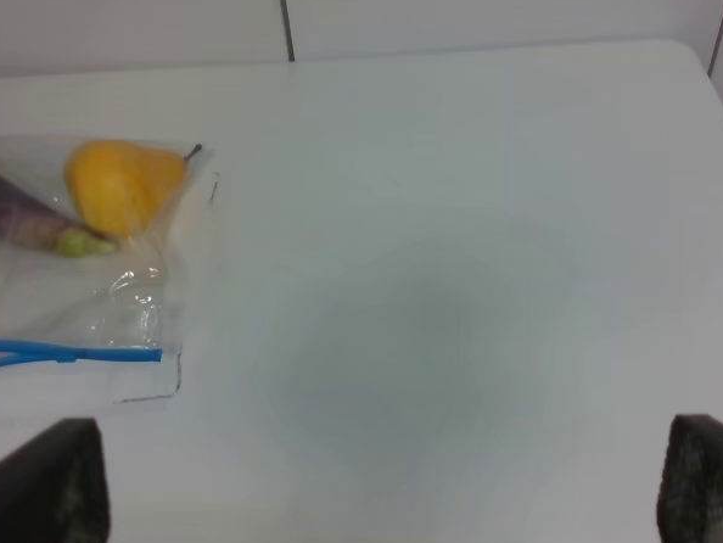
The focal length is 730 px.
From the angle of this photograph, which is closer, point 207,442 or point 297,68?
point 207,442

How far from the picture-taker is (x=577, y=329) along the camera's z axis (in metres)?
0.462

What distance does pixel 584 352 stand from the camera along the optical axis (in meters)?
0.449

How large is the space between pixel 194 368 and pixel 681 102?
1.454 ft

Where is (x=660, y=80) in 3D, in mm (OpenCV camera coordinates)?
(254, -162, 635)

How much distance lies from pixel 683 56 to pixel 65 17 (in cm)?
57.4

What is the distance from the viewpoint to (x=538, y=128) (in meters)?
0.605

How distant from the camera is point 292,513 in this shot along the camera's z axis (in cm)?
39.6

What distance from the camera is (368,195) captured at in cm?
56.8

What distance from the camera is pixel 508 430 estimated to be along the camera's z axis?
41.8 centimetres

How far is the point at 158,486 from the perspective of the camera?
1.357 feet

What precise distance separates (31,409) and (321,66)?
407mm

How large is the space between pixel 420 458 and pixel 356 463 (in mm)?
36

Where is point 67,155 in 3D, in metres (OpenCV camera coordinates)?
(-0.253, -0.100, 0.636)

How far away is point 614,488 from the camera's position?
0.389 metres

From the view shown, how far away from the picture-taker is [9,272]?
0.542 m

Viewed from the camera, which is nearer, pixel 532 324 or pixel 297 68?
pixel 532 324

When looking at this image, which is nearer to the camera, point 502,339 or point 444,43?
point 502,339

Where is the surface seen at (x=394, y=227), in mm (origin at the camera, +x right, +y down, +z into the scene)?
(25, -33, 541)

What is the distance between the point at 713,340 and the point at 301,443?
0.838 feet

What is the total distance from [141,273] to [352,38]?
325 millimetres
